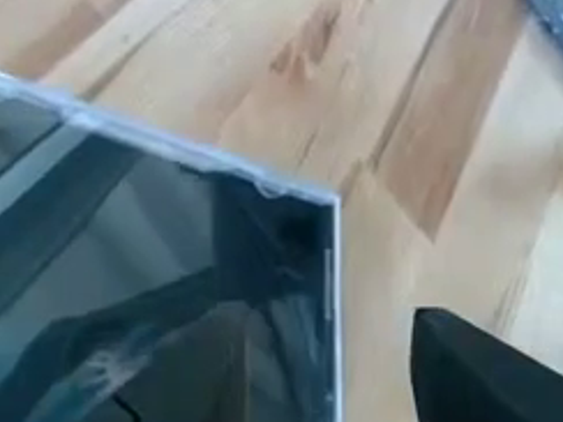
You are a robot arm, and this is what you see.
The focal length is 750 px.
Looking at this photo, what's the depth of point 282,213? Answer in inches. It's about 9.3 inches away.
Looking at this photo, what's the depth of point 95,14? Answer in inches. It's about 8.5 inches away.
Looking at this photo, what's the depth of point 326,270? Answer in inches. It's about 9.5 inches away.
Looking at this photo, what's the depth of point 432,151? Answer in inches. It's about 12.1 inches away.
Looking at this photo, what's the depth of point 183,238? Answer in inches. It's about 8.2 inches away.
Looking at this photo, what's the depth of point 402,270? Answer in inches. It's about 10.7 inches away.
